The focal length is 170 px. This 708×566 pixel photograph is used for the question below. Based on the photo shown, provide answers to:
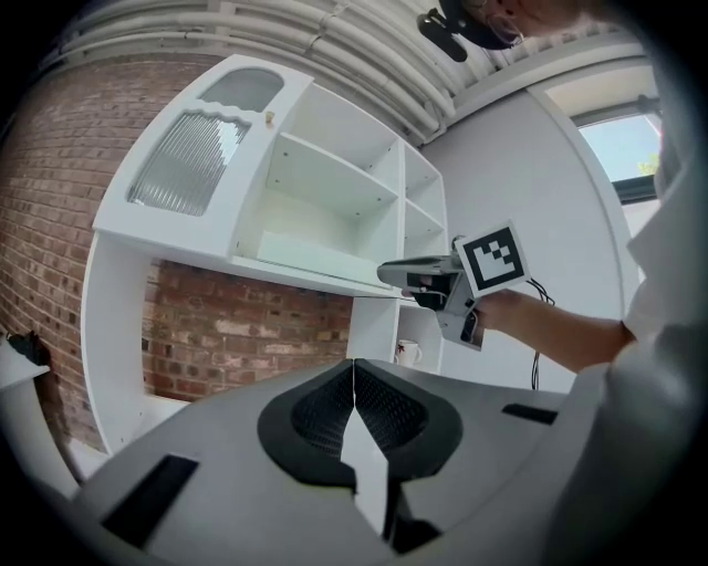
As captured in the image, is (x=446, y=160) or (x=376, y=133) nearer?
(x=376, y=133)

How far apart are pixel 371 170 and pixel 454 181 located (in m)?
0.763

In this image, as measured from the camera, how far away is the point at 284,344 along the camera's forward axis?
0.577m

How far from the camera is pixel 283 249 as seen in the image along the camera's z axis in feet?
0.992

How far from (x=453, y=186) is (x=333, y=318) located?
1.218 metres

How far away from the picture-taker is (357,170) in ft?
1.365

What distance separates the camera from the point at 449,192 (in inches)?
40.95

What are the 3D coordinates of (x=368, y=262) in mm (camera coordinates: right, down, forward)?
(37, -45, 408)

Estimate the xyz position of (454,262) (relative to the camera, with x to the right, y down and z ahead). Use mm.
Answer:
(118, -22, 180)

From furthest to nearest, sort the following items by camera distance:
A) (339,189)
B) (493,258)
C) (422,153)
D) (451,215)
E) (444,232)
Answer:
(422,153)
(451,215)
(444,232)
(339,189)
(493,258)

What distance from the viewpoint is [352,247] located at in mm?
678

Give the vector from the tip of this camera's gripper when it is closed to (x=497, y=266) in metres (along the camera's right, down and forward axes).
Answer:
(0.135, -0.067, 0.027)

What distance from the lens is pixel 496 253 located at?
136 millimetres

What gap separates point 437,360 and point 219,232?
0.747 meters

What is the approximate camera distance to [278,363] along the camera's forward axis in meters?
0.558

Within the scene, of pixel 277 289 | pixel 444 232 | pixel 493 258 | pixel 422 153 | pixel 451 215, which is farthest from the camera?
pixel 422 153

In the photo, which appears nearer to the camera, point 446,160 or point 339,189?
point 339,189

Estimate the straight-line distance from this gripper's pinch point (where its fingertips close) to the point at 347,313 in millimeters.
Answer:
626

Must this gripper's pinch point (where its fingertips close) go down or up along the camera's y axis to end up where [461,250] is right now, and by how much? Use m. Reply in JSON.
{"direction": "up", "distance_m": 0.085}

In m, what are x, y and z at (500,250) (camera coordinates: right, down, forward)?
(0.145, -0.030, 0.133)

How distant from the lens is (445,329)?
0.211 metres

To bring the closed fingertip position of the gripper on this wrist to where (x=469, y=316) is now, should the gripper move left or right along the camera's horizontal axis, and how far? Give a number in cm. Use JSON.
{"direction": "right", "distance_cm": 14.2}

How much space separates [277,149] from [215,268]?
352mm

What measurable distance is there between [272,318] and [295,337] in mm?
115

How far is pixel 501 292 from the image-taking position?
16.8 cm

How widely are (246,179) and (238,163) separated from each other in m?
0.042
